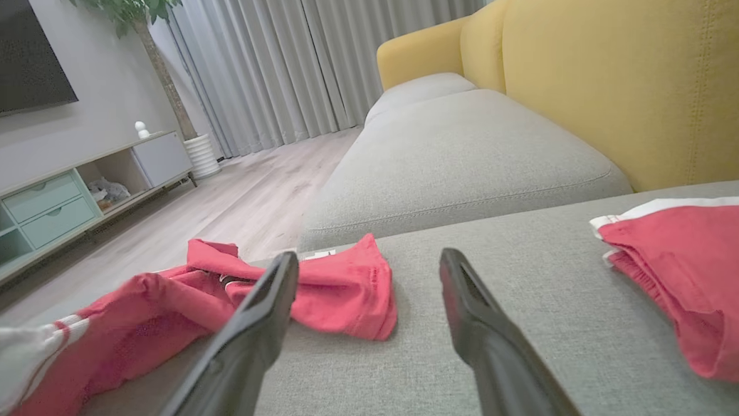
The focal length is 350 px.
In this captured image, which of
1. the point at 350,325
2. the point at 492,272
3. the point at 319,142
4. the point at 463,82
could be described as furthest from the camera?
the point at 319,142

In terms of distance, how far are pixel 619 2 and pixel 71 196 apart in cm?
252.4

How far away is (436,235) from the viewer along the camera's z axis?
37.7 cm

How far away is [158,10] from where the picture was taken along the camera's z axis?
2.777m

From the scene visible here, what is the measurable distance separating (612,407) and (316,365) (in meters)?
0.175

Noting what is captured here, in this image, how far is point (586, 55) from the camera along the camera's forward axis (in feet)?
2.224

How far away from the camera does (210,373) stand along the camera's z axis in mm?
65

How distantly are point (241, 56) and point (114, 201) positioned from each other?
193.7 centimetres

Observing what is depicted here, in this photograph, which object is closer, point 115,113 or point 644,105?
point 644,105

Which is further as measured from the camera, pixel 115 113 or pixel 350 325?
pixel 115 113

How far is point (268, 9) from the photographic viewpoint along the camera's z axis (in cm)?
339.1

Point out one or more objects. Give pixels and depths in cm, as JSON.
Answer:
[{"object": "garment", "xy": [158, 305], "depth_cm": 27.3}, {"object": "yellow backrest", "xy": [656, 55], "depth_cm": 47.9}]

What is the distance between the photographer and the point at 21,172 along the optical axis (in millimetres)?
2013

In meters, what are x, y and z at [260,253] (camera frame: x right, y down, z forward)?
(-0.442, 0.183, 1.401)

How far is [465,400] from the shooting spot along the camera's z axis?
189 millimetres

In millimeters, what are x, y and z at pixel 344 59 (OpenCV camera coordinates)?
(-246, -1424, 3479)

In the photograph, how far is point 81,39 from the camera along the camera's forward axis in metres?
2.572

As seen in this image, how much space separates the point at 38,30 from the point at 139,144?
2.920ft
